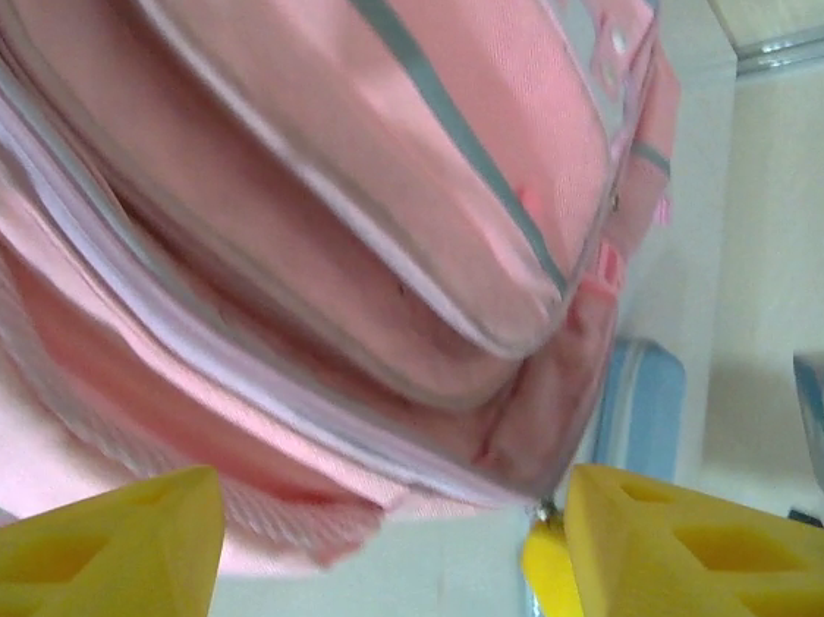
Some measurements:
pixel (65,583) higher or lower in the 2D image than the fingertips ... lower
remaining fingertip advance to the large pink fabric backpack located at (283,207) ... 9.0 cm
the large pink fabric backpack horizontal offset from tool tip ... left 3.1 cm
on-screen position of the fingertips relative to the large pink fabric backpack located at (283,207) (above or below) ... below
